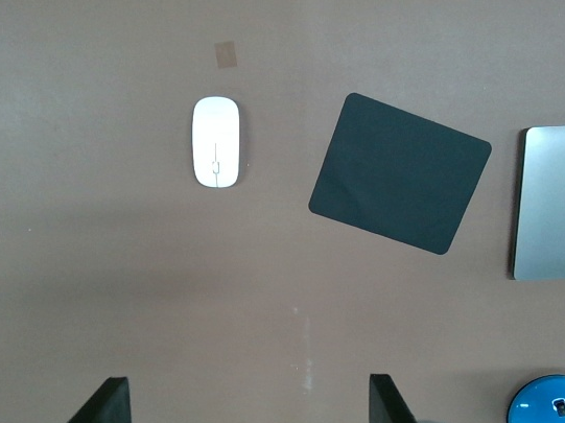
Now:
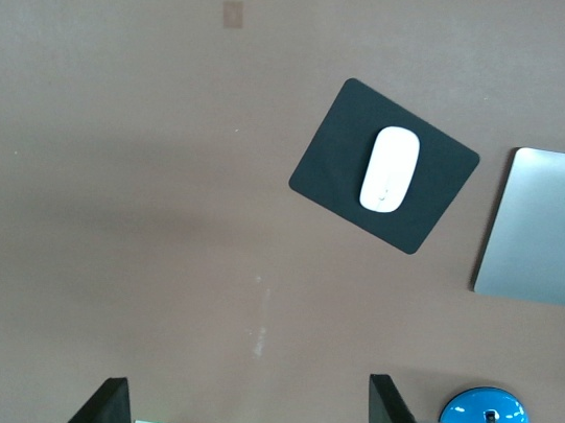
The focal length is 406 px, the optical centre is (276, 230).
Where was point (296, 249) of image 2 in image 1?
[327, 271]
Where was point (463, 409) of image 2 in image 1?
[528, 404]
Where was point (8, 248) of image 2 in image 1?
[35, 327]
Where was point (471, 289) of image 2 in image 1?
[511, 278]
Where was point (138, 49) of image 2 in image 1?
[138, 105]
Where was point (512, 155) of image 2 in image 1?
[522, 137]
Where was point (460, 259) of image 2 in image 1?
[493, 249]
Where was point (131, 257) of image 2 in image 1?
[162, 313]
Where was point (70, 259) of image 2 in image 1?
[100, 327]
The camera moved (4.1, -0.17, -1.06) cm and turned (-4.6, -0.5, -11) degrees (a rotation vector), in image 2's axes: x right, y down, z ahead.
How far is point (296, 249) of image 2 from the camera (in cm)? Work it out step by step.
Same point in image 1: (327, 271)
Lens distortion: small
Corrected for the turn = (327, 271) rotated by (4.6, 0.5, 11) degrees = (325, 248)
Shift in x = 325 - 296 = 29 px
Pixels from centre = 325 - 276 = 49 px
Depth = (focal length × move right - pixels from centre × move ahead) / shift = (406 × 4.1 - 49 × (-1.06)) / 29 = (1664.6 - (-51.94)) / 29 = 1716.54 / 29 = 59.2 cm
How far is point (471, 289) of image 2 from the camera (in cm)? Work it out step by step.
Same point in image 1: (511, 278)
Lens distortion: small
Corrected for the turn = (511, 278) rotated by (4.6, 0.5, 11) degrees = (503, 289)
Shift in x = 503 - 471 = 32 px
Pixels from centre = 503 - 276 = 227 px
Depth = (focal length × move right - pixels from centre × move ahead) / shift = (406 × 4.1 - 227 × (-1.06)) / 32 = (1664.6 - (-240.62)) / 32 = 1905.22 / 32 = 59.5 cm
